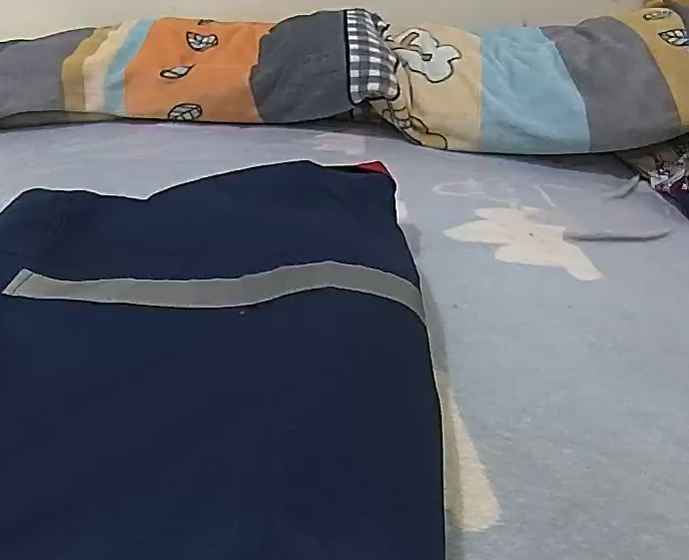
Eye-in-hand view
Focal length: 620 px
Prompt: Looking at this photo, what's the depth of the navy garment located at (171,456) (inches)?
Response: 8.1 in

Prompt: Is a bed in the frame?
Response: yes

